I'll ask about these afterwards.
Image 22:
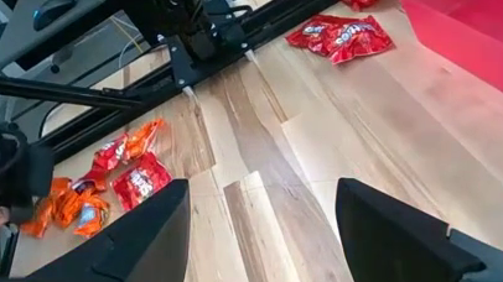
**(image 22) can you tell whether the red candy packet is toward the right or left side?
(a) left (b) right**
a

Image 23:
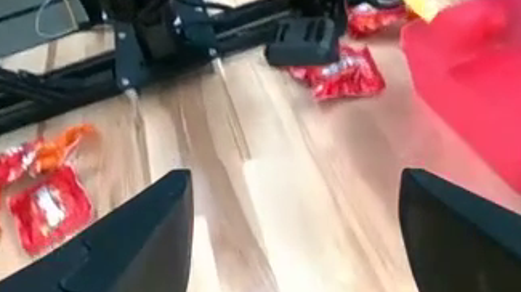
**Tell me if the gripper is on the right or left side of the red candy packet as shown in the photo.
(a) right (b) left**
b

